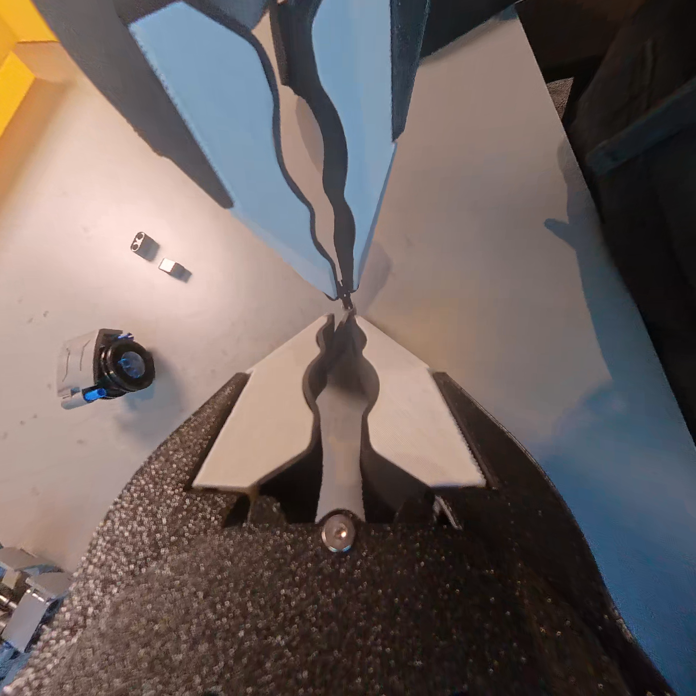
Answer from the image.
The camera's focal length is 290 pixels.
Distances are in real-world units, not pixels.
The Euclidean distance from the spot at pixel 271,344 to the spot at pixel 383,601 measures 147 mm.
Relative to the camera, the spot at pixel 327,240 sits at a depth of 186 mm.
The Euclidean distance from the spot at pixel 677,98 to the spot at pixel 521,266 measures 76 mm.
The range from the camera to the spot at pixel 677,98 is 103 mm.
